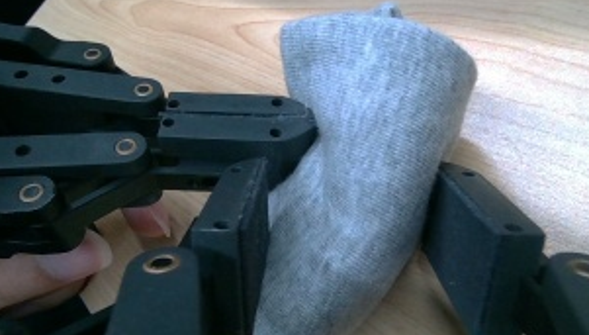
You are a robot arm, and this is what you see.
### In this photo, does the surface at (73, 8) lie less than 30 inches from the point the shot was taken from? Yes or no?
Yes.

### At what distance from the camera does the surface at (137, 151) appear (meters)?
Its depth is about 0.104 meters.

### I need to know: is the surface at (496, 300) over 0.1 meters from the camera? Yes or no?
No.

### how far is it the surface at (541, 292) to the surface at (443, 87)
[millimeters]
I'd say 40 millimeters.

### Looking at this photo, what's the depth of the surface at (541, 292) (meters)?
The depth is 0.062 meters.

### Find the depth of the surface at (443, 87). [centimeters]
8.1 centimeters or so.

